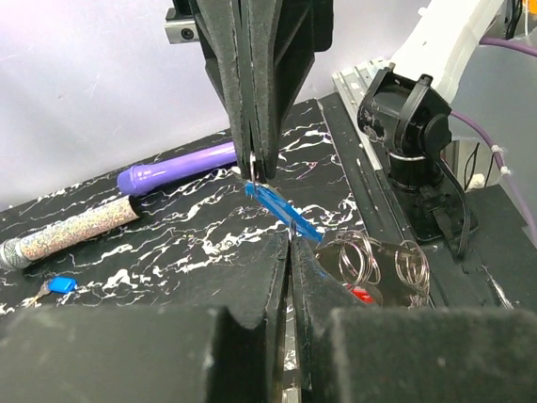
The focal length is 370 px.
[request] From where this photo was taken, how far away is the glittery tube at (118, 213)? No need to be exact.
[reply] That's 0.56 m.
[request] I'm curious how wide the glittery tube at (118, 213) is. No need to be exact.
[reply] It's about 0.04 m across.
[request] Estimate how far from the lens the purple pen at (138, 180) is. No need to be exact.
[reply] Maybe 0.59 m.
